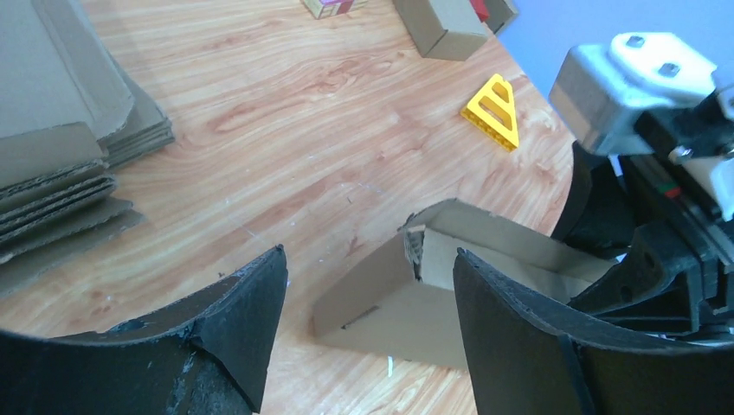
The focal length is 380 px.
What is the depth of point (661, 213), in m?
0.16
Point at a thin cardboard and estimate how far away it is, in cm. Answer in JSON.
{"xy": [62, 86], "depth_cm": 22.4}
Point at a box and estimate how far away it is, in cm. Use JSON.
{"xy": [447, 30], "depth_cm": 48.9}
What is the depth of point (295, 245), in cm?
32.0
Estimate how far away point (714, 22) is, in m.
0.52
